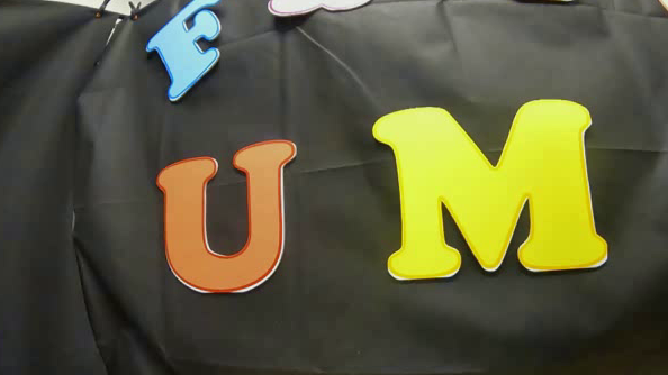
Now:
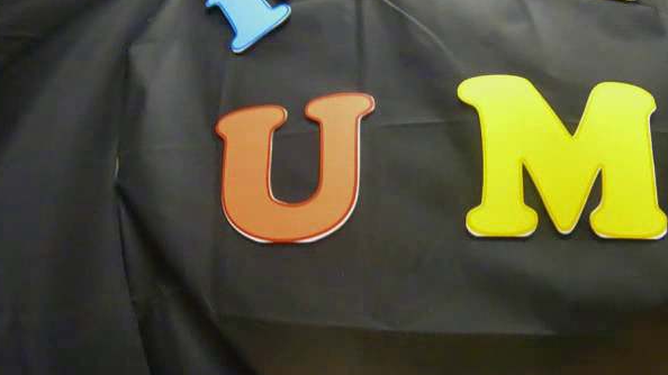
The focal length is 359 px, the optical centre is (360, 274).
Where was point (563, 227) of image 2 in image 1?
[489, 264]
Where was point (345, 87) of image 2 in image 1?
[270, 133]
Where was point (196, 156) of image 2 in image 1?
[142, 208]
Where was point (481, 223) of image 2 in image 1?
[403, 268]
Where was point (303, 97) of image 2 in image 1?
[231, 146]
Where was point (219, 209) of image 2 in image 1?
[164, 261]
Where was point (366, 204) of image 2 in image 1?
[292, 253]
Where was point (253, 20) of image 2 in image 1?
[186, 66]
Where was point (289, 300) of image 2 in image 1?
[231, 344]
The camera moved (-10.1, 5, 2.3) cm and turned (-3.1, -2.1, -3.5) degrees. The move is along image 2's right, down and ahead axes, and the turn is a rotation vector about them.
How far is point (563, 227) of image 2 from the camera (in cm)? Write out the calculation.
Same point in image 1: (489, 264)
Lens distortion: too large to triangulate
Depth by eye ≈ 49.7 cm
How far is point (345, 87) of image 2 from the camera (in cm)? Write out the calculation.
Same point in image 1: (270, 133)
Lens distortion: too large to triangulate
Depth by eye ≈ 57.1 cm
